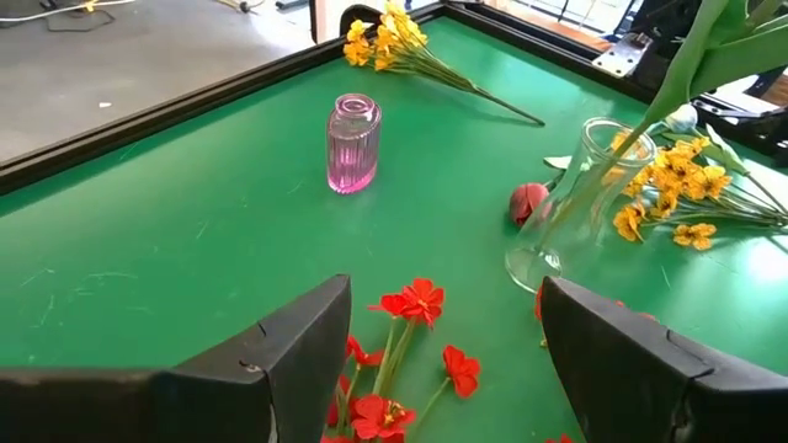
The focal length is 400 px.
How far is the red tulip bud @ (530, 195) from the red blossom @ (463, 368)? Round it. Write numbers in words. Nineteen centimetres
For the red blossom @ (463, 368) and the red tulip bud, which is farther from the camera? The red tulip bud
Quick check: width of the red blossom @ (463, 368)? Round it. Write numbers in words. Two centimetres
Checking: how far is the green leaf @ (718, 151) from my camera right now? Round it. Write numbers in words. Forty-nine centimetres
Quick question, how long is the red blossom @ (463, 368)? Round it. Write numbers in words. Three centimetres
